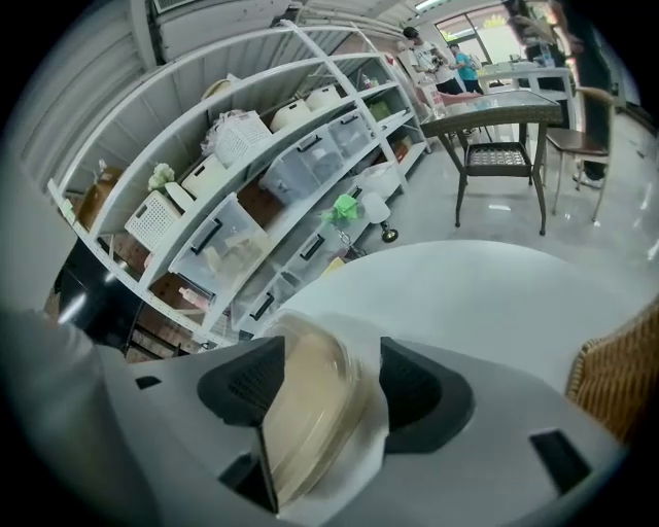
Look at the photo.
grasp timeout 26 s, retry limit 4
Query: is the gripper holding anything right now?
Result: Yes, it has a pale beige, rounded container-like object between its jaws.
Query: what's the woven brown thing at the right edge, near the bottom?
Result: part of a wicker chair
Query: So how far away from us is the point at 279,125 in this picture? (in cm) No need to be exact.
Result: ~83cm
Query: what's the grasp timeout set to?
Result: The grasp timeout is 26 s.
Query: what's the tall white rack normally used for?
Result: storing things on shelves
